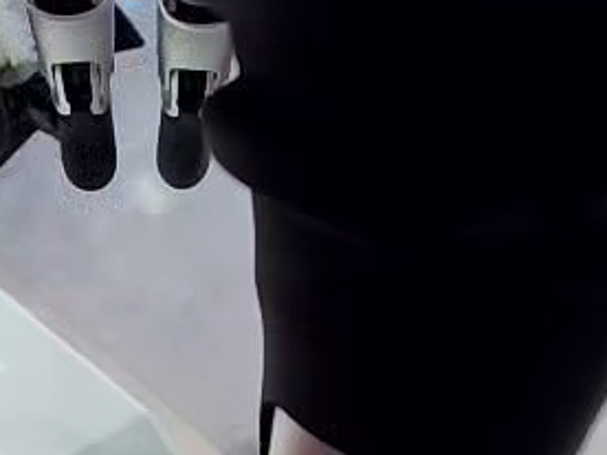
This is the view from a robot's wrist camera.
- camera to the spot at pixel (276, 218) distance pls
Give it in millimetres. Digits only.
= 63
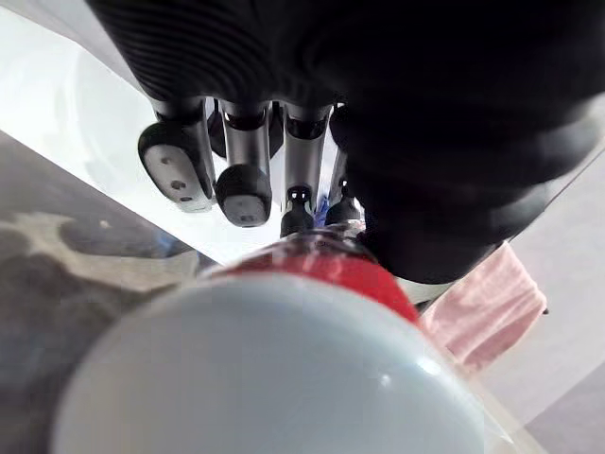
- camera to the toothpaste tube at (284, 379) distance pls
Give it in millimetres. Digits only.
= 55
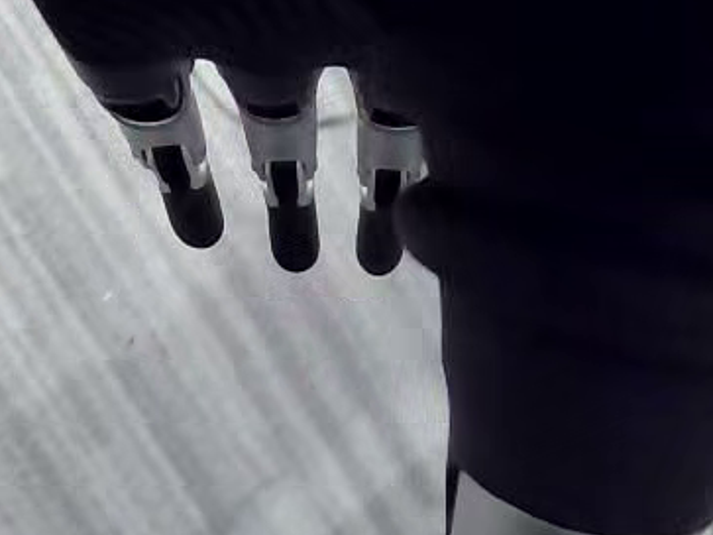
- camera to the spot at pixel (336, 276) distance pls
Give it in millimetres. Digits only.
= 801
